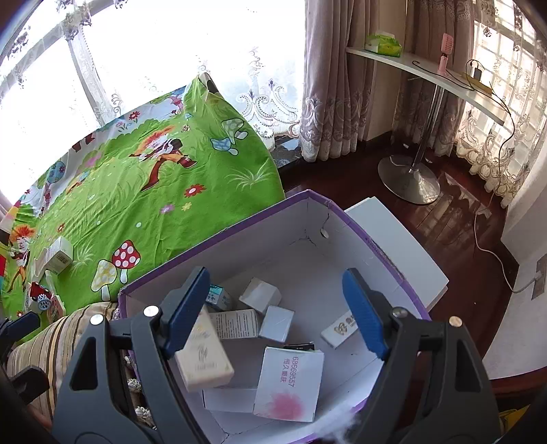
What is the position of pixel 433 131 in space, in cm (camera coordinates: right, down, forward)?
(106.3, -54.6, 105.8)

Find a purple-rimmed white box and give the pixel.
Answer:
(239, 229)

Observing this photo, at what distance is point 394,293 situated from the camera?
0.668 ft

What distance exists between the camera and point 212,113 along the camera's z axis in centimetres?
37.5

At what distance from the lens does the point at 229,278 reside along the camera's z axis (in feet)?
1.027

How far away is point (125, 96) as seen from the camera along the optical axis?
0.523 metres

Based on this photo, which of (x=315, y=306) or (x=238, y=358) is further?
(x=315, y=306)

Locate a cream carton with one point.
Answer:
(205, 355)

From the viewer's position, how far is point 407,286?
183mm

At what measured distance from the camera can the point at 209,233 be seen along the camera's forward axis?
25.6cm

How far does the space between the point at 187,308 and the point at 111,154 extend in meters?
0.633

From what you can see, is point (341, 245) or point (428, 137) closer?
point (341, 245)

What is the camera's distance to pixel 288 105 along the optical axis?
3.248 ft

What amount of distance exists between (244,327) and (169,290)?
11.7cm

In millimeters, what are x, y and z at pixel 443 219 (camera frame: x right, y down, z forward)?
(947, 44, 925)

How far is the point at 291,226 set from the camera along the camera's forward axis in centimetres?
31.2

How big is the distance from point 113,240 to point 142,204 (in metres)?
0.081

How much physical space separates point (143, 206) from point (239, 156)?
187mm

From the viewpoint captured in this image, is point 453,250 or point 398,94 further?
point 398,94

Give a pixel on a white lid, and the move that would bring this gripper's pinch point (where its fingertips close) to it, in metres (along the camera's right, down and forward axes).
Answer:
(400, 249), offset (0.217, 0.030, 0.193)

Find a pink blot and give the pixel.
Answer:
(286, 406)
